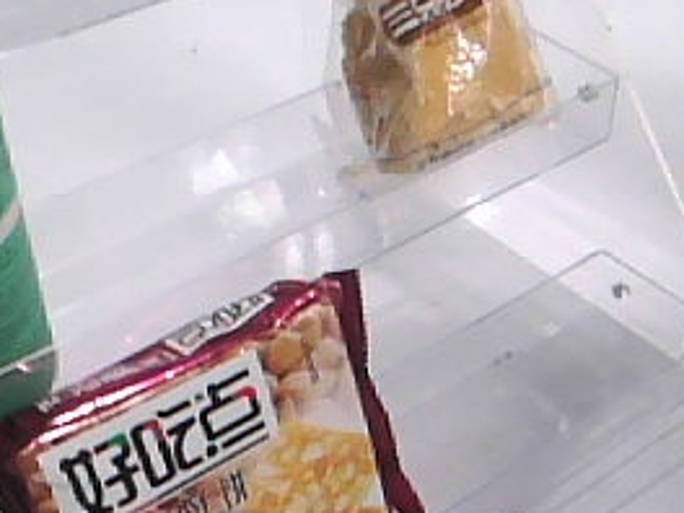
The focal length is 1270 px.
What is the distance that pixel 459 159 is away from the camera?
0.521m

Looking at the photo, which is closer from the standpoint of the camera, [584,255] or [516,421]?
[516,421]

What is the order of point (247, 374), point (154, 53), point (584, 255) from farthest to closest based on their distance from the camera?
point (154, 53)
point (584, 255)
point (247, 374)

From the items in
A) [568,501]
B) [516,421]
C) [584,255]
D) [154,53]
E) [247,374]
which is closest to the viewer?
[247,374]

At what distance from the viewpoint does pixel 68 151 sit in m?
0.756

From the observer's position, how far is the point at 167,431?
411mm

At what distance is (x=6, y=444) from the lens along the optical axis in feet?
1.294

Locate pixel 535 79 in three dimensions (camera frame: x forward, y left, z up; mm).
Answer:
(542, -82, 75)

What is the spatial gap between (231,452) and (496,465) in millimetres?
161

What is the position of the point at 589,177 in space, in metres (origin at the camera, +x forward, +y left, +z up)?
(0.717, -0.140, 0.045)

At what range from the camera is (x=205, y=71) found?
823 millimetres

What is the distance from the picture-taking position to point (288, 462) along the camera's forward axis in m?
0.444

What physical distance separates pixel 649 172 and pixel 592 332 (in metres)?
0.146

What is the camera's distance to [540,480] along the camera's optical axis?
1.771 feet

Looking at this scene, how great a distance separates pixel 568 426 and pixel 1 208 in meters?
0.285

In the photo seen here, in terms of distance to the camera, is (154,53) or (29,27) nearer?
(29,27)

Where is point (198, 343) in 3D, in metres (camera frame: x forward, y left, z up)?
(0.429, 0.048, -0.029)

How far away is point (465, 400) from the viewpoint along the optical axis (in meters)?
0.580

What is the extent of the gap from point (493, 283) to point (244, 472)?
0.249 metres

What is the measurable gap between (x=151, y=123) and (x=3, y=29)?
352 millimetres

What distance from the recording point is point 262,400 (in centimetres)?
43.1
